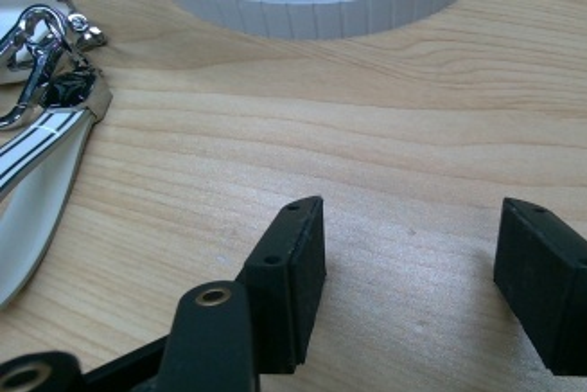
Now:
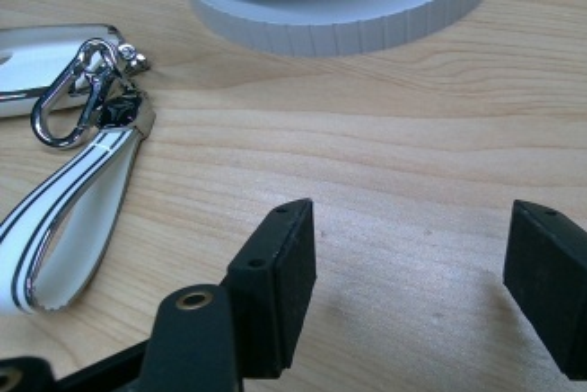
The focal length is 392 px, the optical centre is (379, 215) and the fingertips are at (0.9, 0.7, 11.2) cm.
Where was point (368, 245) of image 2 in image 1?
[347, 245]
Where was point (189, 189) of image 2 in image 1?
[148, 180]
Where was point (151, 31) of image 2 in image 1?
[109, 2]
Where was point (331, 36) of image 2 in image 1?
[310, 18]
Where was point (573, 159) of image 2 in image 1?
[564, 157]
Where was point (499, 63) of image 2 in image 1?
[488, 55]
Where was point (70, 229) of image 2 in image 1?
[4, 221]
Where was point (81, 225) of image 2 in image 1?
[20, 216]
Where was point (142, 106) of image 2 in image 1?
[96, 85]
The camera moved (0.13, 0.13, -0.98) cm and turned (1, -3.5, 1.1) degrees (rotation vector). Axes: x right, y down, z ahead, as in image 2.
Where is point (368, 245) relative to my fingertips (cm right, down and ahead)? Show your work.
Same point in image 1: (347, 245)
Lens distortion: small
Corrected for the turn = (347, 245) rotated by (-1, 3.5, -1.1) degrees = (372, 252)
Shift in y = 252 - 245 = 7 px, too small to triangulate
Estimated depth ~ 12.4 cm
Right of the camera = (x - centre x) * depth / focal length = (368 - 379) * 12.4 / 392 = -0.3 cm
Down from the camera = (y - centre y) * depth / focal length = (245 - 215) * 12.4 / 392 = 0.9 cm
Offset = (right, down, depth) - fingertips = (-0.3, 0.9, 12.4) - (0.9, 0.7, 11.2) = (-1.2, 0.2, 1.2) cm
Would closing now pinch that exact spot? maybe
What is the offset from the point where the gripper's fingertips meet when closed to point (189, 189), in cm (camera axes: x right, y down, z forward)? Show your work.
Same point in image 1: (148, 180)
Lens distortion: small
Corrected for the turn = (148, 180) rotated by (-1, 3.5, -1.1) degrees = (179, 192)
Shift in x = 179 - 189 = -10 px
Pixels from centre = 179 - 379 = -200 px
Depth = (focal length * move right - pixels from centre * move ahead) / shift = (392 * 0.13 - (-200) * (-0.98)) / (-10) = (50.96 - 196) / (-10) = -145.04 / (-10) = 14.5 cm
Right of the camera = (x - centre x) * depth / focal length = (189 - 379) * 14.5 / 392 = -7.0 cm
Down from the camera = (y - centre y) * depth / focal length = (189 - 215) * 14.5 / 392 = -1.0 cm
Offset = (right, down, depth) - fingertips = (-7.0, -1.0, 14.5) - (0.9, 0.7, 11.2) = (-7.9, -1.7, 3.3) cm
Would closing now pinch that exact spot? no
